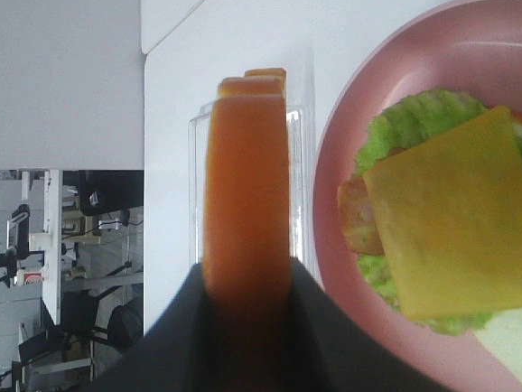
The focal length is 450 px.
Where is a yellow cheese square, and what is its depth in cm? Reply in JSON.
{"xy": [447, 198], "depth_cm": 20.6}
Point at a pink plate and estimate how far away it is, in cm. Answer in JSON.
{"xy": [467, 44], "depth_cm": 22.9}
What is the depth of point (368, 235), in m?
0.254
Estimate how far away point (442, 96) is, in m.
0.213
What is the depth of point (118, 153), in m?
0.747
